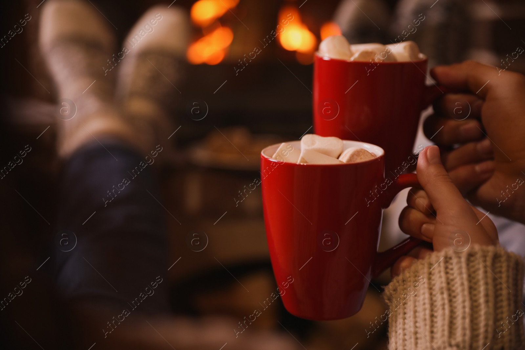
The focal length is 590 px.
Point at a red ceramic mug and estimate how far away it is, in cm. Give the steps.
Position in the image: (328, 230)
Edge pixels: (322, 318), (344, 140)
Size in pixels = sqrt((344 - 322)**2 + (318 - 140)**2) = 179 px
Real size ~ 11.0 cm
Distance = focal length * real size / size in pixels = 590 * 11.0 / 179 = 36.3 cm
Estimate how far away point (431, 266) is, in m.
0.355
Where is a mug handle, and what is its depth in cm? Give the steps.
Position in the image: (406, 243)
Edge pixels: (380, 274), (406, 174)
Size in pixels = sqrt((406 - 380)**2 + (274 - 174)**2) = 103 px
Real size ~ 6.7 cm
Distance = focal length * real size / size in pixels = 590 * 6.7 / 103 = 38.4 cm
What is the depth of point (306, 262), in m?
0.362
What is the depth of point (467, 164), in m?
0.486
